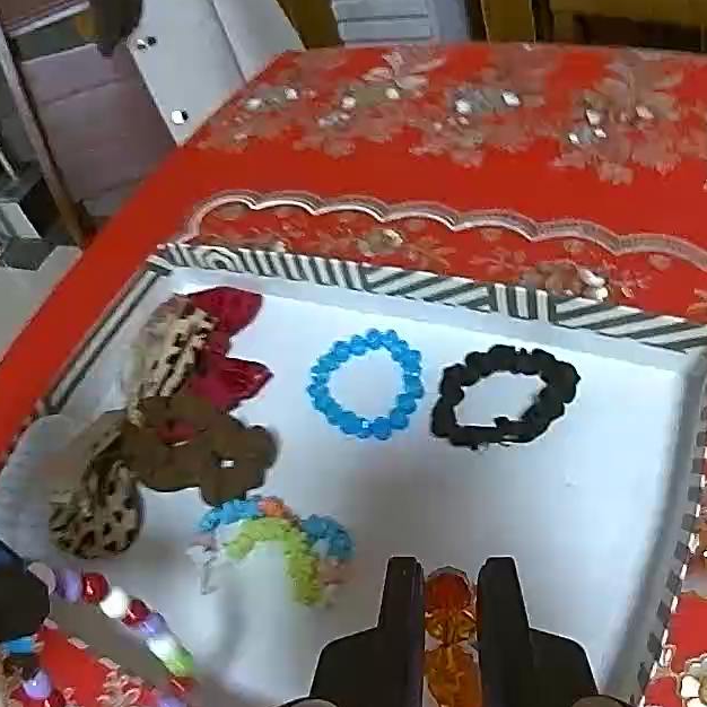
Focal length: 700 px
Operator: how wide the black scrunchie @ [506, 358] is in inches? Reply in plain English.
Robot: The estimated width of the black scrunchie @ [506, 358] is 2.4 in.
